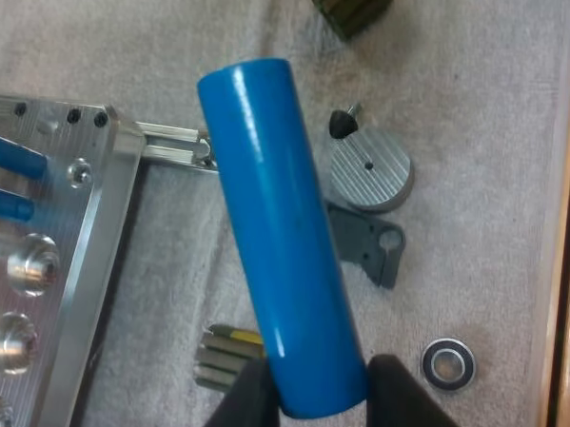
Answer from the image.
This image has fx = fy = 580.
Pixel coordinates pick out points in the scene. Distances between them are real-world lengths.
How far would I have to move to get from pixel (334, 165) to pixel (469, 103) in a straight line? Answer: about 9.2 cm
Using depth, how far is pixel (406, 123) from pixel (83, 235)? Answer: about 21.2 cm
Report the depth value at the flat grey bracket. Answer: about 35.0 cm
